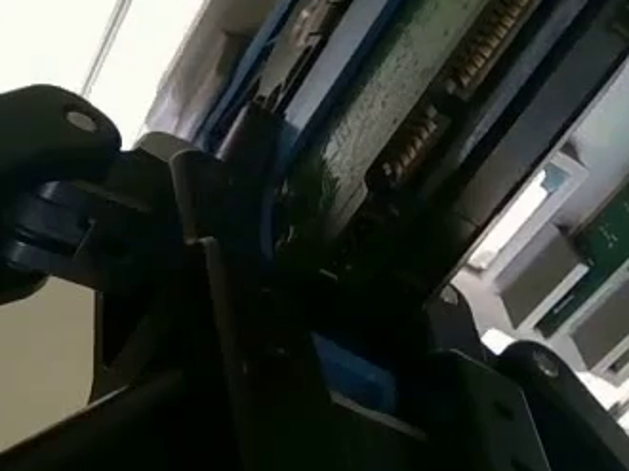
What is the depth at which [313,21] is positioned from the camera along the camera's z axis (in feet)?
0.549

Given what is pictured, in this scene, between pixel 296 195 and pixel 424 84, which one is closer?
pixel 424 84

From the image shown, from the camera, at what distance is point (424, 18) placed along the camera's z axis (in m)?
0.120

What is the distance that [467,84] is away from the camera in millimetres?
110

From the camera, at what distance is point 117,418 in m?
0.078

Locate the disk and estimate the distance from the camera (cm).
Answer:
(475, 8), 10.9 cm

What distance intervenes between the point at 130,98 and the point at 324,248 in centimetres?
16.8

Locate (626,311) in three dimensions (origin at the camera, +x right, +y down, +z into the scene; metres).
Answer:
(0.114, 0.028, 0.283)

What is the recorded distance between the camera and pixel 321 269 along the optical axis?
0.391 ft

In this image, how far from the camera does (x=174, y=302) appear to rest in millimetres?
98

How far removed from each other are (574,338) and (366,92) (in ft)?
0.652

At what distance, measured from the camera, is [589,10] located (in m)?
0.104

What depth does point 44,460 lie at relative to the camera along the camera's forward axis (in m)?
0.069

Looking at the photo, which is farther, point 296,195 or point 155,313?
point 296,195

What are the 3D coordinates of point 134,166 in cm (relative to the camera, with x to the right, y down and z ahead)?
(-2.8, -1.1, 11.8)

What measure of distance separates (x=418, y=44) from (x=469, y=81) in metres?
0.013

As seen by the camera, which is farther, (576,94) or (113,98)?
(113,98)

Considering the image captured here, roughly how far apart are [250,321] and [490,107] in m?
0.047
